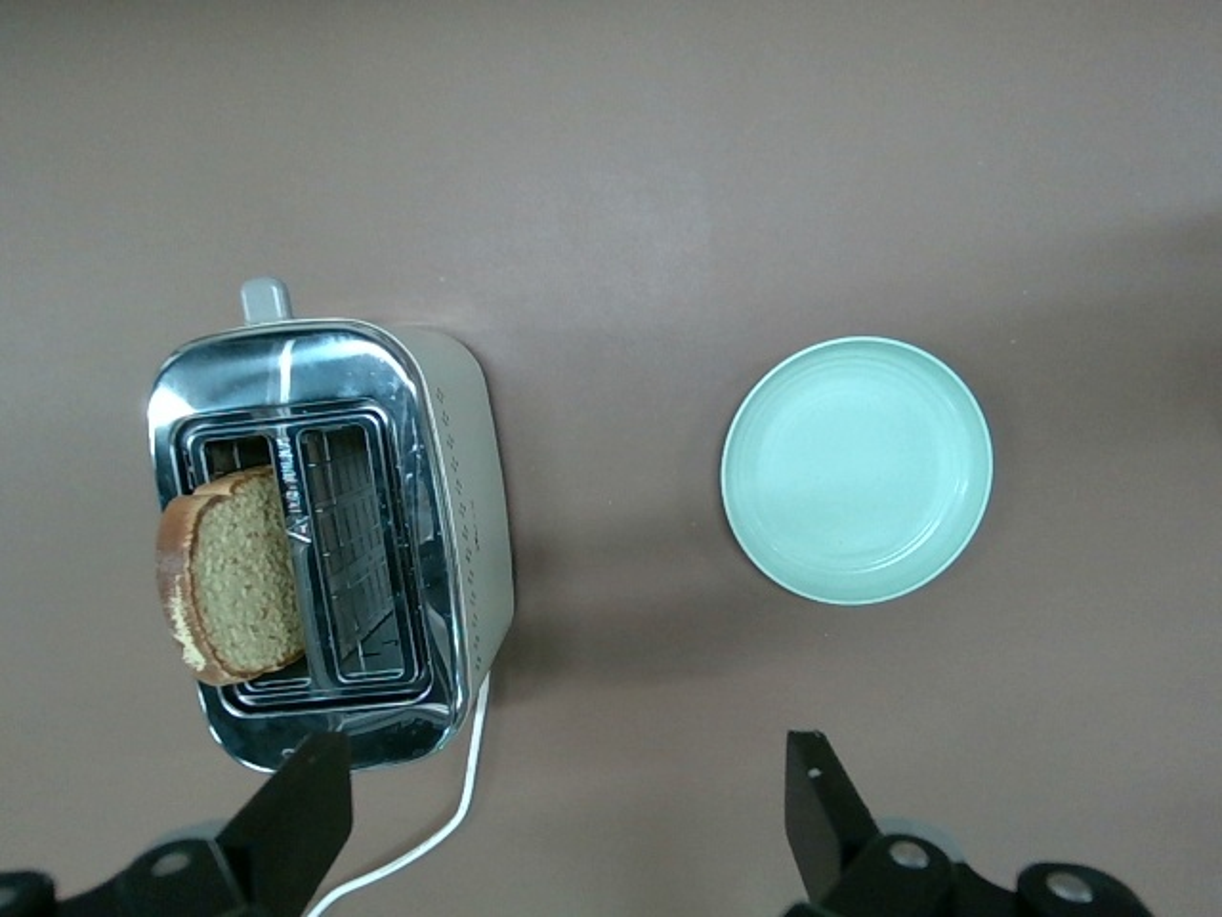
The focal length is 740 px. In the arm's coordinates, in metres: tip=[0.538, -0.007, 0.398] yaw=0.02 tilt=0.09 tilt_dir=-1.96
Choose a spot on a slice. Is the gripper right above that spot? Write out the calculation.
Slice: pixel (226, 583)
Going straight down, the gripper lands at: (622, 459)
Offset right in the picture ~ -0.193 m
Offset up in the picture ~ -0.027 m
Picture right, in the arm's axes = (cos(yaw), sin(yaw)) = (cos(0.02), sin(0.02)) = (1.000, 0.020)
Picture up, in the arm's axes = (-sin(yaw), cos(yaw)) = (-0.020, 1.000)
Move = offset right * picture right + offset up * picture up = -0.193 * (1.000, 0.020) + (-0.027) * (-0.020, 1.000) = (-0.192, -0.031) m
Goal = tip + move = (0.538, -0.007) + (-0.192, -0.031) = (0.346, -0.038) m
Length of the move = sqrt((-0.192)**2 + (-0.031)**2) = 0.194 m
Lined up (within 0.02 m)? 0.194 >= 0.02, so no
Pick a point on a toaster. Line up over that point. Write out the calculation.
Toaster: pixel (367, 415)
Going straight down, the gripper lands at: (622, 459)
Offset right in the picture ~ -0.125 m
Offset up in the picture ~ 0.054 m
Picture right, in the arm's axes = (cos(yaw), sin(yaw)) = (cos(0.02), sin(0.02)) = (1.000, 0.020)
Picture up, in the arm's axes = (-sin(yaw), cos(yaw)) = (-0.020, 1.000)
Move = offset right * picture right + offset up * picture up = -0.125 * (1.000, 0.020) + 0.054 * (-0.020, 1.000) = (-0.126, 0.051) m
Goal = tip + move = (0.538, -0.007) + (-0.126, 0.051) = (0.412, 0.044) m
Length of the move = sqrt((-0.126)**2 + 0.051**2) = 0.136 m
Lined up to begin with (within 0.02 m)? 0.136 >= 0.02, so no
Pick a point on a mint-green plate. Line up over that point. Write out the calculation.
Mint-green plate: pixel (860, 449)
Going straight down, the gripper lands at: (622, 459)
Offset right in the picture ~ 0.179 m
Offset up in the picture ~ 0.006 m
Picture right, in the arm's axes = (cos(yaw), sin(yaw)) = (cos(0.02), sin(0.02)) = (1.000, 0.020)
Picture up, in the arm's axes = (-sin(yaw), cos(yaw)) = (-0.020, 1.000)
Move = offset right * picture right + offset up * picture up = 0.179 * (1.000, 0.020) + 0.006 * (-0.020, 1.000) = (0.179, 0.010) m
Goal = tip + move = (0.538, -0.007) + (0.179, 0.010) = (0.717, 0.003) m
Length of the move = sqrt(0.179**2 + 0.010**2) = 0.179 m
Lined up to begin with (within 0.02 m)? 0.179 >= 0.02, so no
